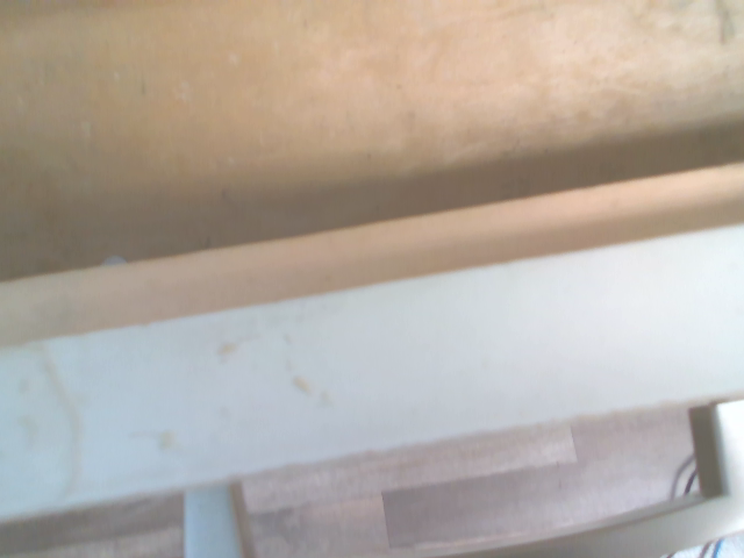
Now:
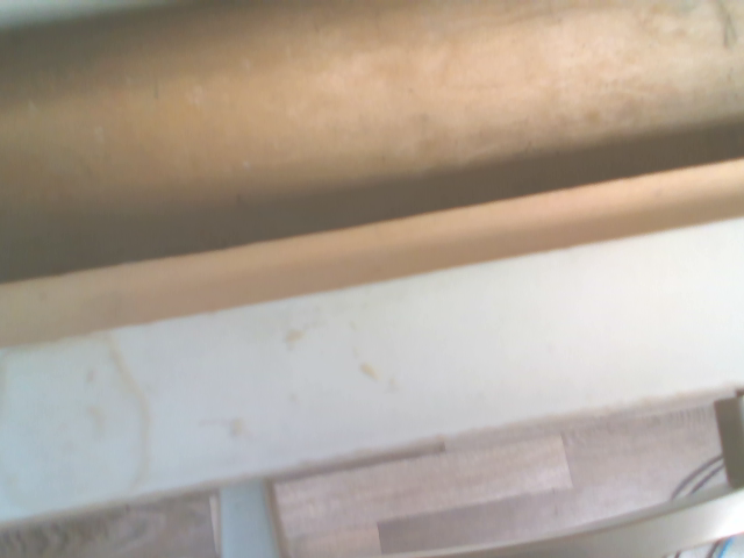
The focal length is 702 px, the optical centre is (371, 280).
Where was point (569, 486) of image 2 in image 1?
[573, 460]
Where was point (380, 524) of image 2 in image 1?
[385, 494]
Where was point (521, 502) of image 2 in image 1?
[525, 475]
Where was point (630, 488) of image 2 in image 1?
[635, 464]
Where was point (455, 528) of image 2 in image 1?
[458, 499]
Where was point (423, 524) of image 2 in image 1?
[427, 495]
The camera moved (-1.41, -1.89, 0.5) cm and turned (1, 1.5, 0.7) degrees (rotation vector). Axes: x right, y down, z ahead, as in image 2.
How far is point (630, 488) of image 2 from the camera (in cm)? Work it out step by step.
In image 1: (635, 464)
Lens distortion: small
Corrected for the turn = (635, 464) rotated by (-1, -1.5, -0.7) degrees = (618, 472)
Parallax in y = 472 - 488 = -16 px
Pixels from centre = 472 - 280 = 192 px
Depth = (focal length * move down - pixels from centre * move ahead) / parallax = (702 * (-1.89) - 192 * 0.5) / (-16) = (-1326.78 - 96) / (-16) = -1422.78 / (-16) = 88.9 cm
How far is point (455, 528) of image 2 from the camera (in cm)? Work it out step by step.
In image 1: (458, 499)
Lens distortion: small
Corrected for the turn = (458, 499) rotated by (-1, -1.5, -0.7) degrees = (443, 511)
Parallax in y = 511 - 528 = -17 px
Pixels from centre = 511 - 280 = 231 px
Depth = (focal length * move down - pixels from centre * move ahead) / parallax = (702 * (-1.89) - 231 * 0.5) / (-17) = (-1326.78 - 115.5) / (-17) = -1442.28 / (-17) = 84.8 cm
